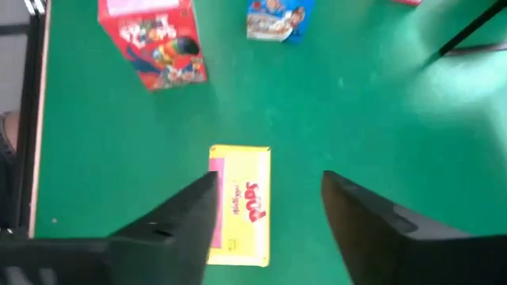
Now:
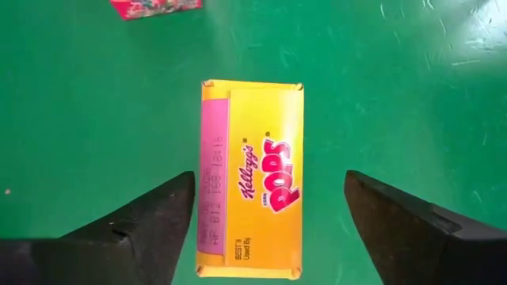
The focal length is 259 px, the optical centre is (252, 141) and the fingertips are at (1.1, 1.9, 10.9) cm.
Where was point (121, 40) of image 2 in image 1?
[147, 106]
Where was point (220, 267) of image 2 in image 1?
[219, 255]
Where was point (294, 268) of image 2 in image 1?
[262, 258]
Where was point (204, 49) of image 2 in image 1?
[209, 112]
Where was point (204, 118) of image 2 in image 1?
[210, 168]
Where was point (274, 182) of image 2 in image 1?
[251, 205]
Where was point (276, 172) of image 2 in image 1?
[252, 199]
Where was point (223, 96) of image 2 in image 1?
[221, 156]
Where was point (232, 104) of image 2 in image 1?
[227, 161]
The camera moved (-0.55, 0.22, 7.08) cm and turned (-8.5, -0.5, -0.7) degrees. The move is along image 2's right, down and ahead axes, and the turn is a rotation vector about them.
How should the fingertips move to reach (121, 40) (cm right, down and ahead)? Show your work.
Match in image 1: (147, 106)
Lens distortion: small
Without the rotation = (147, 106) rotated by (8.5, 0.5, 0.7) degrees = (147, 65)
Shift in x = 147 − 121 = 26 px
Pixels from centre = 147 − 252 = -105 px
Depth = (focal length × move right − pixels from centre × move ahead) ÷ shift = (259 × (-0.55) − (-105) × 7.08) ÷ 26 = (-142.45 − (-743.4)) ÷ 26 = 600.95 ÷ 26 = 23.1 cm
Right of the camera = (x − centre x) × depth ÷ focal length = (121 − 252) × 23.1 ÷ 259 = -11.7 cm
Down from the camera = (y − centre y) × depth ÷ focal length = (40 − 141) × 23.1 ÷ 259 = -9.0 cm
From the fingertips = (right, down, depth) − fingertips = (-11.7, -9.0, 23.1) − (1.1, 1.9, 10.9) = (-12.8, -10.9, 12.2) cm
Between the fingers? no
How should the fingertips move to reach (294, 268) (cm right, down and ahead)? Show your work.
Match in image 1: (262, 258)
Lens distortion: small
Without the rotation = (262, 258) rotated by (8.5, 0.5, 0.7) degrees = (263, 214)
Shift in y = 214 − 268 = -54 px
Pixels from centre = 214 − 141 = 73 px
Depth = (focal length × move down − pixels from centre × move ahead) ÷ shift = (259 × 0.22 − 73 × 7.08) ÷ (-54) = (56.98 − 516.84) ÷ (-54) = -459.86 ÷ (-54) = 8.5 cm
Right of the camera = (x − centre x) × depth ÷ focal length = (294 − 252) × 8.5 ÷ 259 = 1.4 cm
Down from the camera = (y − centre y) × depth ÷ focal length = (268 − 141) × 8.5 ÷ 259 = 4.2 cm
From the fingertips = (right, down, depth) − fingertips = (1.4, 4.2, 8.5) − (1.1, 1.9, 10.9) = (0.3, 2.3, -2.4) cm
Between the fingers? maybe
